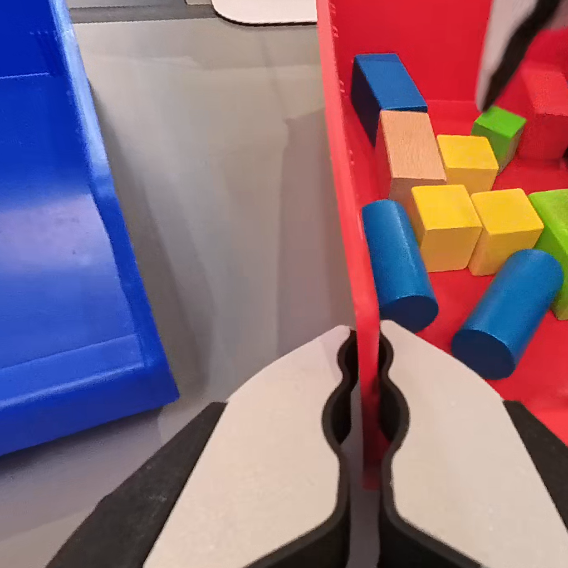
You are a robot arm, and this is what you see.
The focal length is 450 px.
distance from camera to the spot at pixel <480, 564>: 53mm
farther of the spot at pixel <248, 31> and the spot at pixel <406, 123>: the spot at pixel <248, 31>
the spot at pixel <556, 133> distance to camera: 267mm
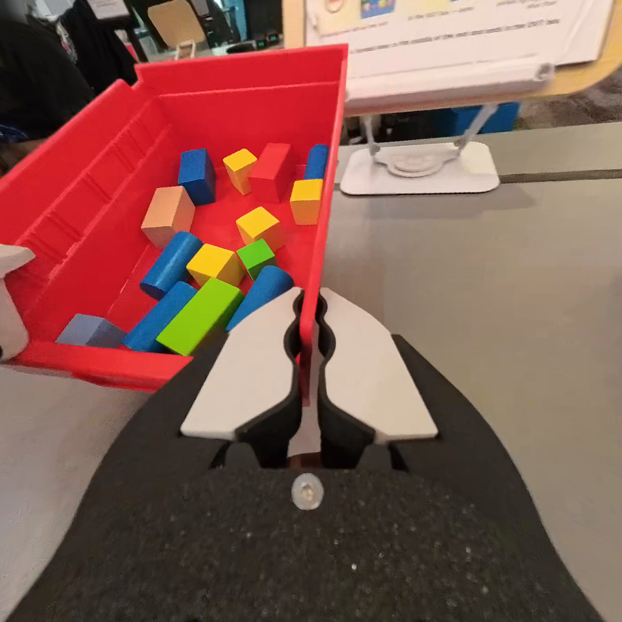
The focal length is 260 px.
distance from camera to the spot at pixel <64, 201>: 196mm
farther of the spot at pixel <343, 229> and the spot at pixel <401, 279>: the spot at pixel <343, 229>
the spot at pixel <87, 604> distance to camera: 37mm
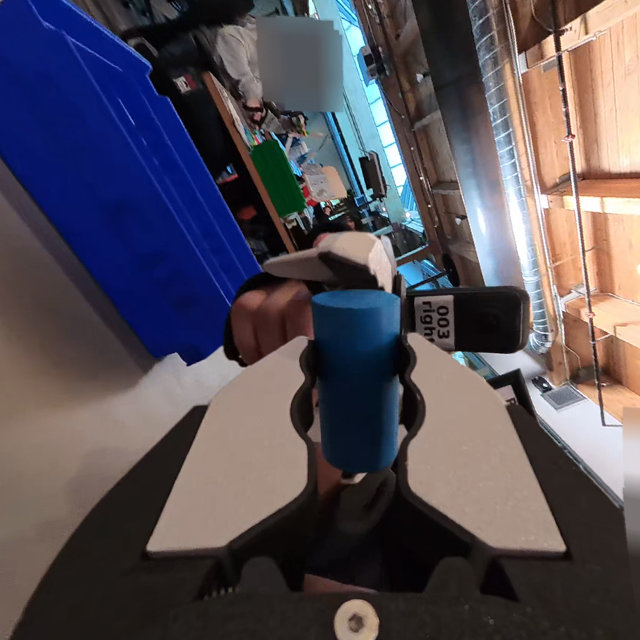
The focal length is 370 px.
distance from camera to the spot at pixel <517, 297>: 225mm
farther of the spot at pixel <458, 101> and the spot at pixel <499, 73>: the spot at pixel <458, 101>
the spot at pixel <416, 294> distance to camera: 268mm
